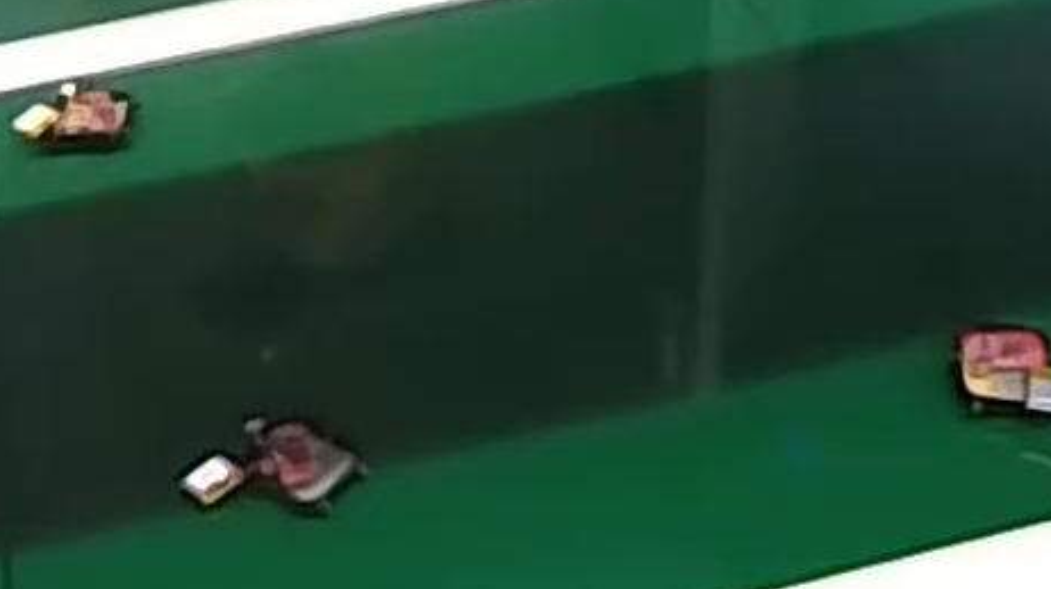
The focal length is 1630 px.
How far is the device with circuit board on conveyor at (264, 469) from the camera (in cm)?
64.9
